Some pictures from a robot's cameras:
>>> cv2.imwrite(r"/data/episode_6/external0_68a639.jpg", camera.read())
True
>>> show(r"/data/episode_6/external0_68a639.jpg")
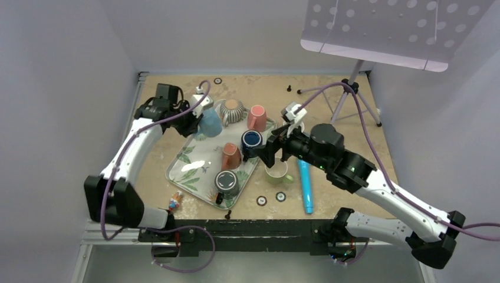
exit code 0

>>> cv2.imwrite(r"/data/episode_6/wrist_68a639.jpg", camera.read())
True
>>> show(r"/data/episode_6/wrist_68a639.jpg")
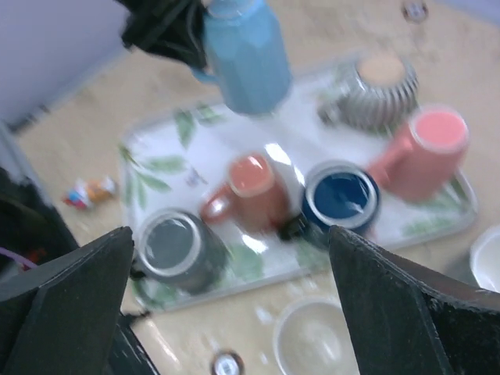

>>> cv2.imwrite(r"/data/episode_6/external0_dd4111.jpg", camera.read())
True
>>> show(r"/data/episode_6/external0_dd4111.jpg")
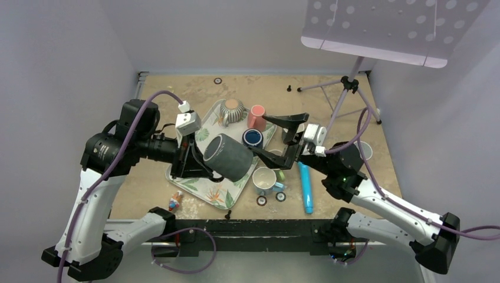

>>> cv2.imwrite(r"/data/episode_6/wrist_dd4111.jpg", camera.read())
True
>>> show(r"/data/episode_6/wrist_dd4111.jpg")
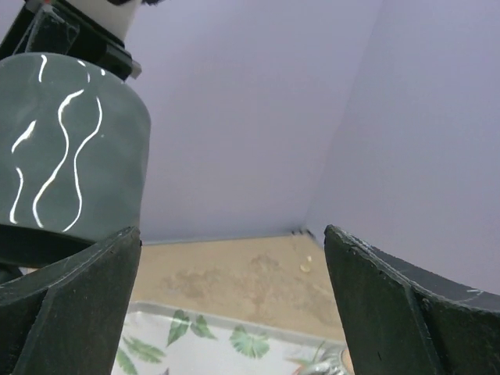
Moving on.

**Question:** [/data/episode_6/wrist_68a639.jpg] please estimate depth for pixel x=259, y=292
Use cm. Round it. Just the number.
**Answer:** 42

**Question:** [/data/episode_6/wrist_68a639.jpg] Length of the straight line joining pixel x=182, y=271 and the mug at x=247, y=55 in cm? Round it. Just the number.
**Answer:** 23

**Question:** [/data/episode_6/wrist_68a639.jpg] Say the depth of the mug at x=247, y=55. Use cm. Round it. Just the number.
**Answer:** 34

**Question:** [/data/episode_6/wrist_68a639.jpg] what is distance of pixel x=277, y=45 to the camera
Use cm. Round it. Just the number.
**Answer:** 35

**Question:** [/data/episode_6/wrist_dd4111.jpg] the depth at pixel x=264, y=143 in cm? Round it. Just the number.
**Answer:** 87

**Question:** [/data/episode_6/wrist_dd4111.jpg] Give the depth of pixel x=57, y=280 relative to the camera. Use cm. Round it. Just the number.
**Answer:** 8

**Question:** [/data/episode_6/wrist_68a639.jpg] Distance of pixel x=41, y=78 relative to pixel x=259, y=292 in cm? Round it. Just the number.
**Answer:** 59

